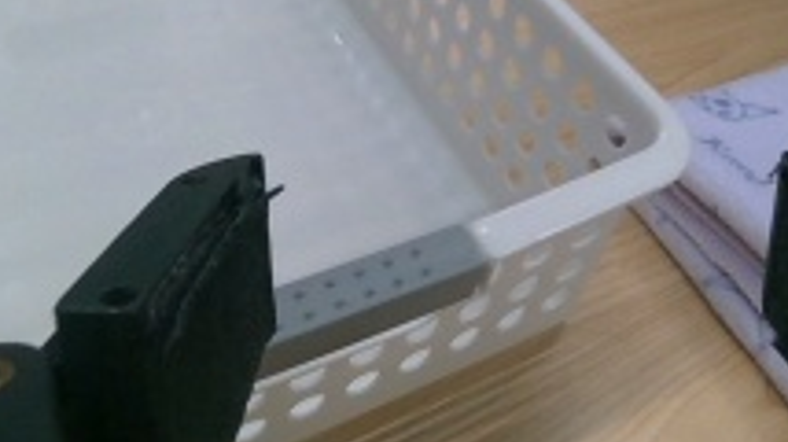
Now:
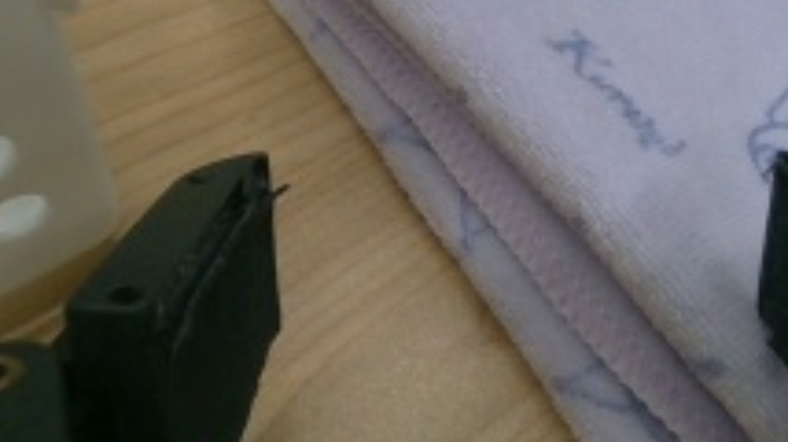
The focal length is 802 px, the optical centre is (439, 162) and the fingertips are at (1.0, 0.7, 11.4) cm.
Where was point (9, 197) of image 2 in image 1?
[517, 308]
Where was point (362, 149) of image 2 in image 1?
[688, 290]
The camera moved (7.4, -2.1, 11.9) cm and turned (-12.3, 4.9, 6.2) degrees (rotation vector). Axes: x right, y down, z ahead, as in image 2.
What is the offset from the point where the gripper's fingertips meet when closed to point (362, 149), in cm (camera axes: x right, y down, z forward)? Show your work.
In image 1: (688, 290)
Lens distortion: small
With the camera's turn undone = (688, 290) rotated by (12.3, -4.9, -6.2) degrees = (616, 93)
Parallax in x = 616 - 362 = 254 px
Pixels from centre = 616 - 439 = 177 px
Depth = (focal length * move right - pixels from centre * move ahead) / parallax = (802 * 7.4 - 177 * 11.9) / 254 = (5934.8 - 2106.3) / 254 = 3828.5 / 254 = 15.1 cm
Right of the camera = (x - centre x) * depth / focal length = (362 - 439) * 15.1 / 802 = -1.4 cm
Down from the camera = (y - centre y) * depth / focal length = (149 - 162) * 15.1 / 802 = -0.2 cm
Offset = (right, down, depth) - fingertips = (-1.4, -0.2, 15.1) - (1.0, 0.7, 11.4) = (-2.4, -0.9, 3.7) cm
Would the fingertips close on that exact spot? no
